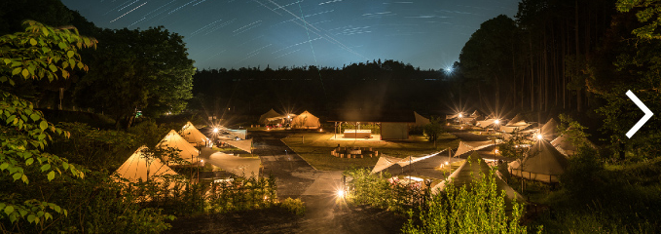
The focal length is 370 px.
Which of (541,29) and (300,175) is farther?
(541,29)

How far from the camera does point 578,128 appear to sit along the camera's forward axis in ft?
48.6

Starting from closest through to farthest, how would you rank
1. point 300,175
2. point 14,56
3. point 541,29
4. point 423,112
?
point 14,56, point 300,175, point 541,29, point 423,112

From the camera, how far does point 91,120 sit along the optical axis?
24.1 m

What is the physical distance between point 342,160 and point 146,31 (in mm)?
17213

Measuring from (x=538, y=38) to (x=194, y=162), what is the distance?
36.9 m

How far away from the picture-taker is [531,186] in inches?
561

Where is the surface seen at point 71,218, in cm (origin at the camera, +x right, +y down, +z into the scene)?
(-432, 170, 631)

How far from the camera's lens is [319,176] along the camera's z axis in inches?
684

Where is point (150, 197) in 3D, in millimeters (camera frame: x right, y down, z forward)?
(-4944, 2209, 10334)

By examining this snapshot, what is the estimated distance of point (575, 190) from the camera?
10374 mm

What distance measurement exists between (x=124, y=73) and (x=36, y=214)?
71.2 feet

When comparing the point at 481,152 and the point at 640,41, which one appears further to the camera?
the point at 481,152

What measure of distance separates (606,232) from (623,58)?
5434 mm

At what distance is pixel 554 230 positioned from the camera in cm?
805

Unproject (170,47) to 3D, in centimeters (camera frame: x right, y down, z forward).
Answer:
(-1183, -516, 2784)

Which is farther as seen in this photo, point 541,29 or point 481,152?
point 541,29

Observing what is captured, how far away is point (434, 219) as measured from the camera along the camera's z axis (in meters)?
5.54

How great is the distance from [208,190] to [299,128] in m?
35.8

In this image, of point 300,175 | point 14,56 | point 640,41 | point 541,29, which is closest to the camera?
point 14,56

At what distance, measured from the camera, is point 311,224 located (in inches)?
364

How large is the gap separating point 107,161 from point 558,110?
3691 cm

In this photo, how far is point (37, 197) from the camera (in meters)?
6.37
